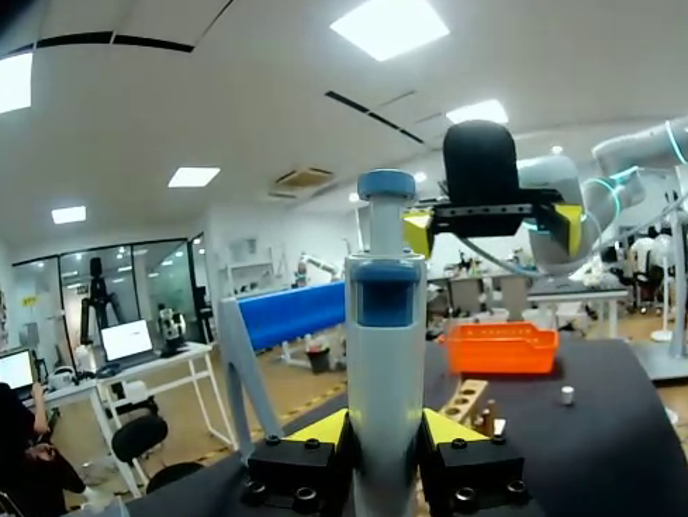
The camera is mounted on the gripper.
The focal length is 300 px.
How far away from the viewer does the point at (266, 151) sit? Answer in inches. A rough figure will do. Approx. 132 inches.
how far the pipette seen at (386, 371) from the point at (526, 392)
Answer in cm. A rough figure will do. Approx. 56 centimetres.
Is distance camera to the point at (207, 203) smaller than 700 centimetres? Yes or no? Yes.
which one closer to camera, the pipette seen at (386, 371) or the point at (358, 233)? The pipette seen at (386, 371).
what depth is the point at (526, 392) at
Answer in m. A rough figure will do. Approx. 0.46 metres.
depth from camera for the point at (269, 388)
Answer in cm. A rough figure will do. Approx. 286 centimetres.
